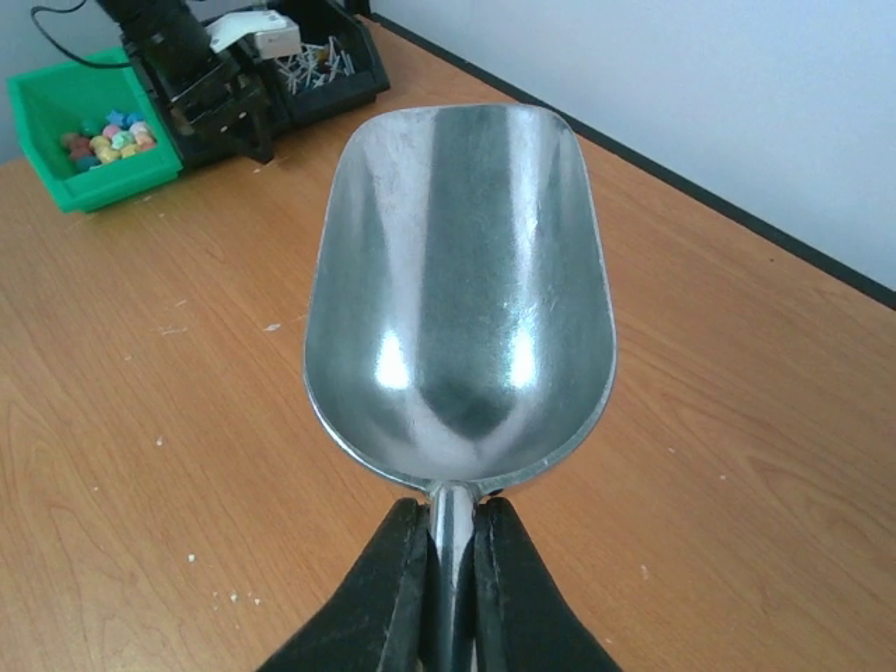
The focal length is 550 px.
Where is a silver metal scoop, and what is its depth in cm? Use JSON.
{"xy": [462, 335], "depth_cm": 11.4}
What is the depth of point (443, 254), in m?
0.122
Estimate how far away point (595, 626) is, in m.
0.317
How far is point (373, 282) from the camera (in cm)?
11.6
